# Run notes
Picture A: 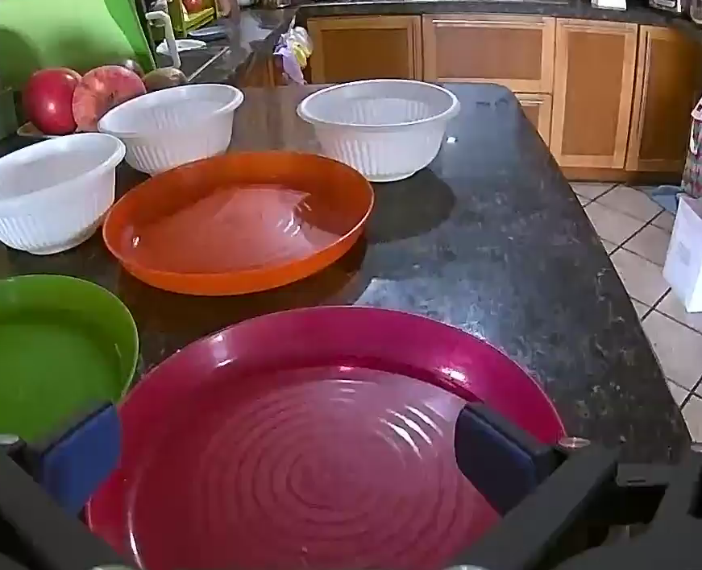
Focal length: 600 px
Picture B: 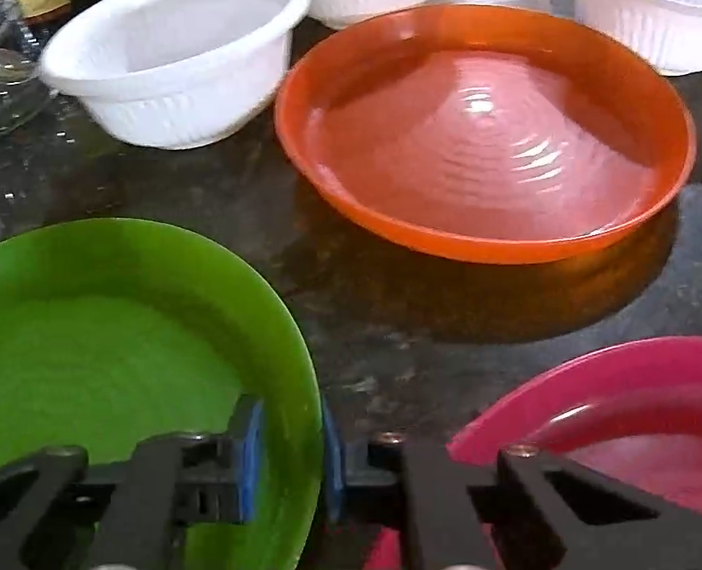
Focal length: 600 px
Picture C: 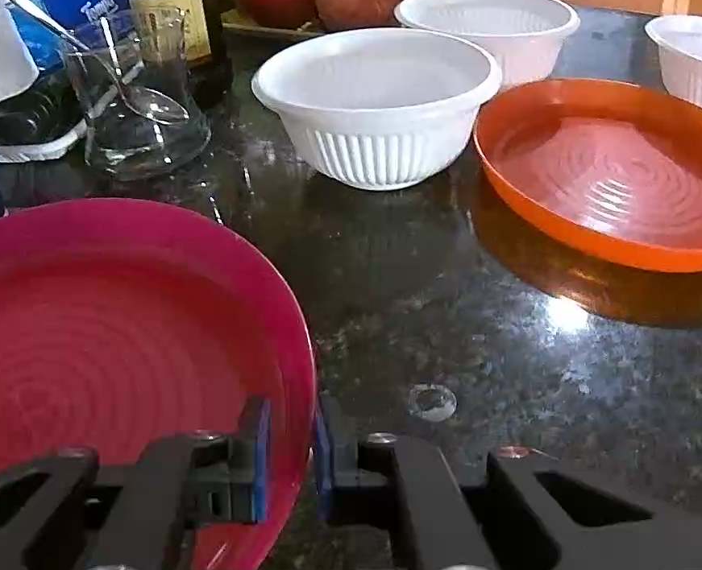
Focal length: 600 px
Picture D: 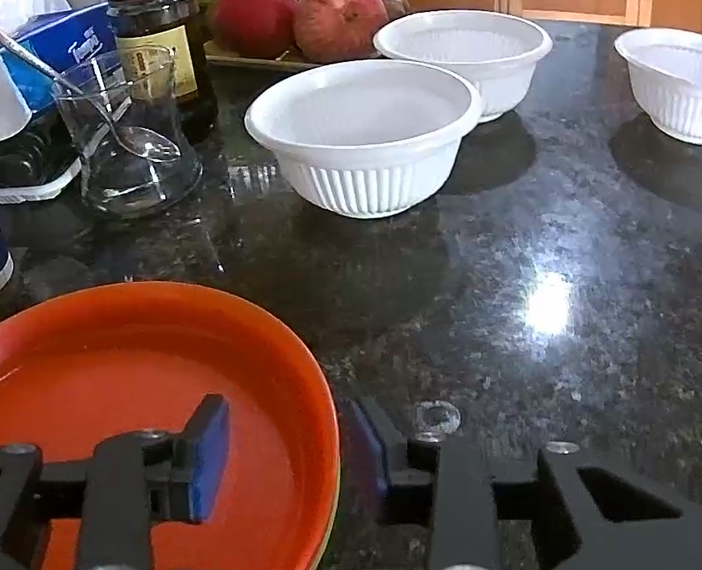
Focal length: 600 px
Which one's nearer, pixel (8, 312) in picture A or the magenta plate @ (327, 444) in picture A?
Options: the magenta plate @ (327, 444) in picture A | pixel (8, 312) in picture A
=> the magenta plate @ (327, 444) in picture A
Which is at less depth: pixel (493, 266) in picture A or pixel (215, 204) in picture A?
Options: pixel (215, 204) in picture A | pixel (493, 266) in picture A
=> pixel (493, 266) in picture A
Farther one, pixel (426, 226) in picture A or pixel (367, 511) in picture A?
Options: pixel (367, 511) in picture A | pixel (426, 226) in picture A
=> pixel (426, 226) in picture A
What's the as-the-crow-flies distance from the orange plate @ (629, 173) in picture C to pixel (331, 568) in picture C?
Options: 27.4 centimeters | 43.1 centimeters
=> 27.4 centimeters
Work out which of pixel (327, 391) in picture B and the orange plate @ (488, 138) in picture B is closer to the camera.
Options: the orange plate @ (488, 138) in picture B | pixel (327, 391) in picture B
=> pixel (327, 391) in picture B
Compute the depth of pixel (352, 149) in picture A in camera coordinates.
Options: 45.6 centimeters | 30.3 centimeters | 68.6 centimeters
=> 45.6 centimeters
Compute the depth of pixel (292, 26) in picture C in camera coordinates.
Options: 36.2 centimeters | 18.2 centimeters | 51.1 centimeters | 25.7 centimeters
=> 51.1 centimeters
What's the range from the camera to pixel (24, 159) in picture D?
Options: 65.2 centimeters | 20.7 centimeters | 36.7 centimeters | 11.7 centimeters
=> 36.7 centimeters
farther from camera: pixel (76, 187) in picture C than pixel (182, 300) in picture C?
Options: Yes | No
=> Yes
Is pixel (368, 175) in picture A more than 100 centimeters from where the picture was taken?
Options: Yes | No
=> No
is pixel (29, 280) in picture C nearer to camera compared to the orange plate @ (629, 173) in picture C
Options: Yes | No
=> Yes
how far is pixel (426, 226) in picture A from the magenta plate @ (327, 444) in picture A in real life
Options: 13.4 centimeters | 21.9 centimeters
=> 21.9 centimeters
